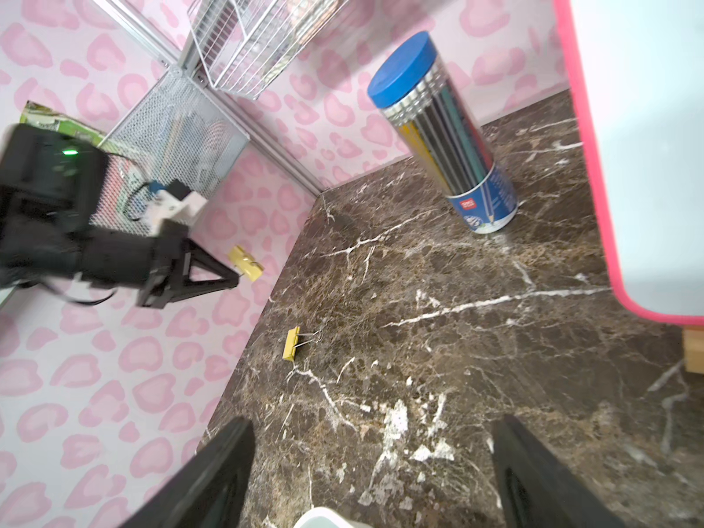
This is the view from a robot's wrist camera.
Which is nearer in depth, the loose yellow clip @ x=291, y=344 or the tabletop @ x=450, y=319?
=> tabletop
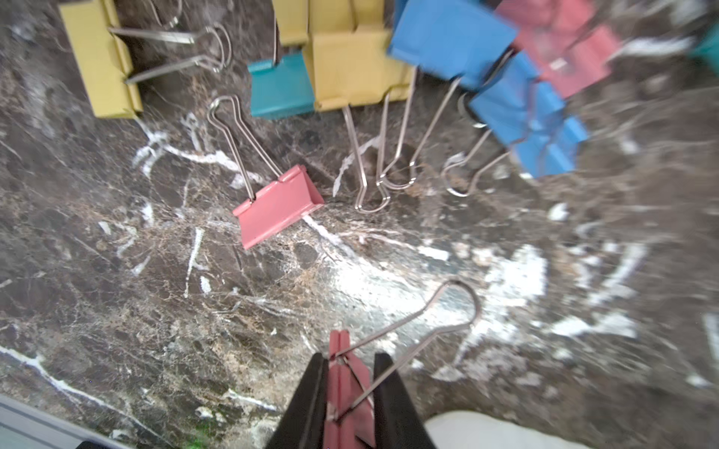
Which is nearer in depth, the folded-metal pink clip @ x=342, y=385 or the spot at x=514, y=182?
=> folded-metal pink clip @ x=342, y=385
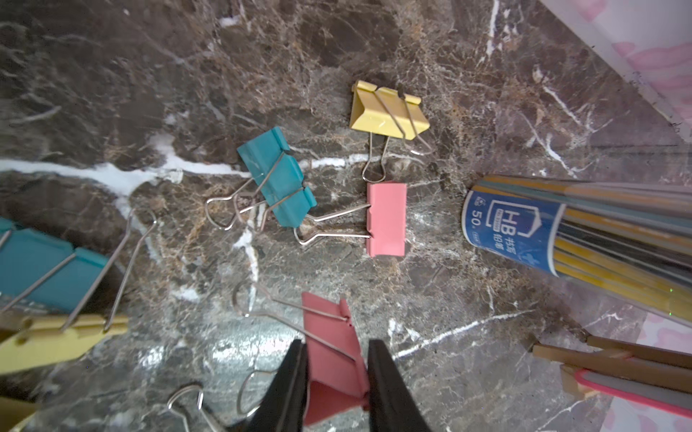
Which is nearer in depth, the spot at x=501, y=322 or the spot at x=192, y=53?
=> spot at x=192, y=53
